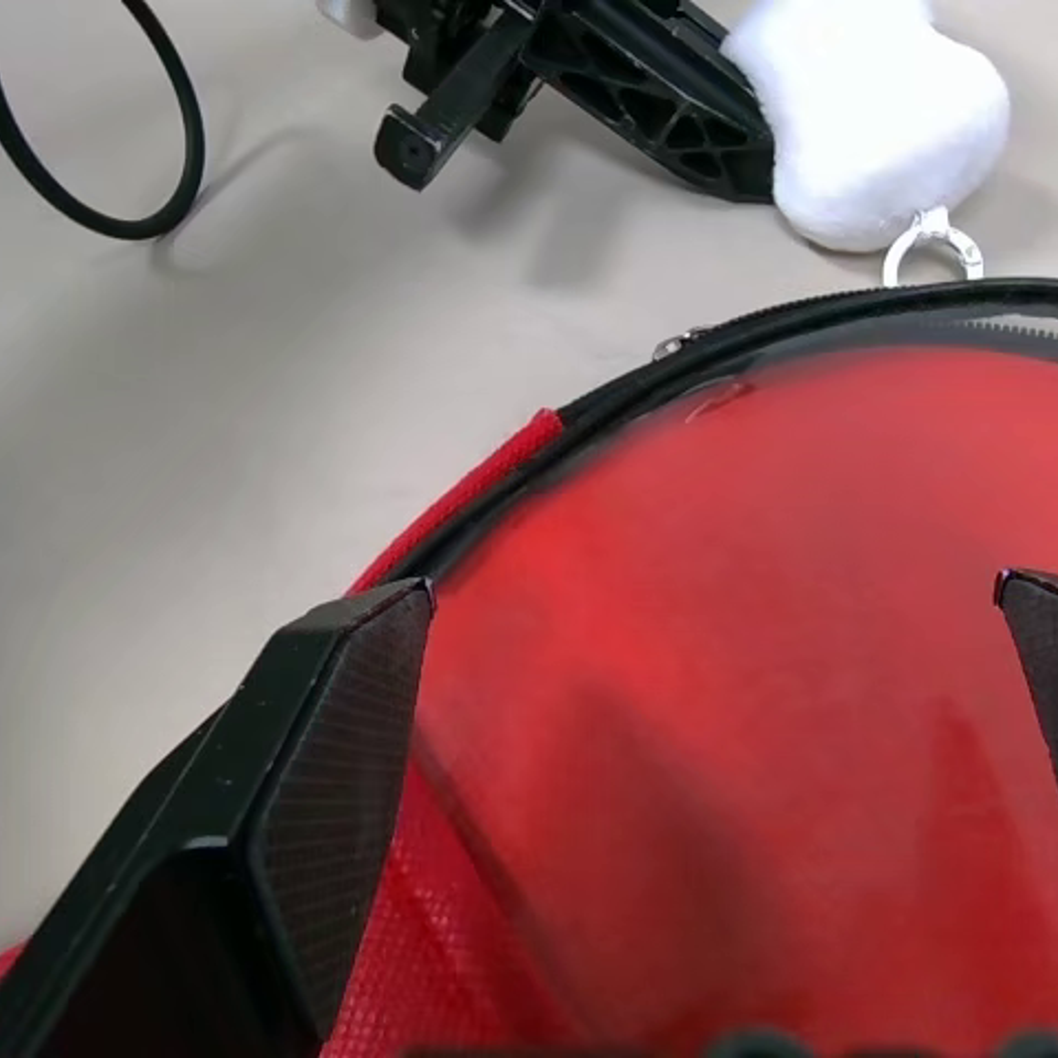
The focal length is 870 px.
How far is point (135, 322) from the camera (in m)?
0.205
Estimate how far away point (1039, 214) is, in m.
0.211
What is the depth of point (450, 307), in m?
0.203
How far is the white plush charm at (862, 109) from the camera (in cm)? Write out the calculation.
Actual size ≈ 4.7 cm
Endpoints: (777, 139), (992, 64)
Apparent size = √((992 - 777)² + (139 - 64)²) = 228 px
Distance = focal length × actual size / apparent size = 870 × 4.7 / 228 = 17.9 cm
